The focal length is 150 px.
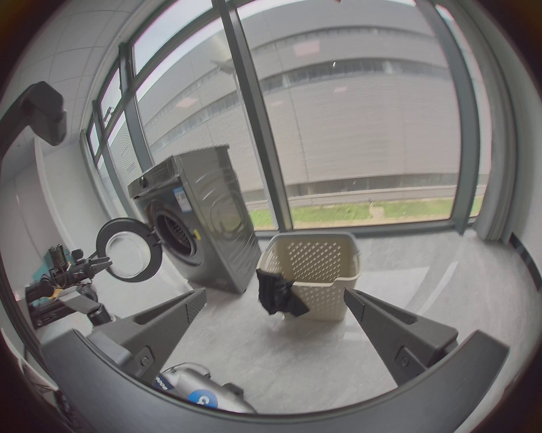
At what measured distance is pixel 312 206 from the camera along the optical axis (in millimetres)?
1095

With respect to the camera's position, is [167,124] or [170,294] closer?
[170,294]

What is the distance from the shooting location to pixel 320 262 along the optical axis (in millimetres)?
715

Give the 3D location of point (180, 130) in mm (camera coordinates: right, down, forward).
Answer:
(-842, -795, 1108)

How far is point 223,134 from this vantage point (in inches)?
39.68

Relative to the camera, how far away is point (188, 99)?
3.072ft

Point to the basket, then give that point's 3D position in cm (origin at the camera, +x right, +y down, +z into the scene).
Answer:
(316, 271), at (25.1, 30.0, 75.3)

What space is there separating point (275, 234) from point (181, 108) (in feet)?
4.659

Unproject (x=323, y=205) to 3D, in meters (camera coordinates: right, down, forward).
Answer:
(0.396, -0.080, 1.065)

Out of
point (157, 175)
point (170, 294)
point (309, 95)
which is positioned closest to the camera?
point (157, 175)

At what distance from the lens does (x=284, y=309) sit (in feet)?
1.668

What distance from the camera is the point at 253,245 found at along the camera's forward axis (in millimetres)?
1000

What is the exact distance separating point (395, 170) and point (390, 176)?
5.0cm

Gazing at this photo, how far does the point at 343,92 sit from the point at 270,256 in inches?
39.68

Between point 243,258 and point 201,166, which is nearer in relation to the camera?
point 201,166

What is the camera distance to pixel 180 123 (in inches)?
42.17

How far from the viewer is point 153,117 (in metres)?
1.116

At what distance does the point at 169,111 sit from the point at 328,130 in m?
1.433
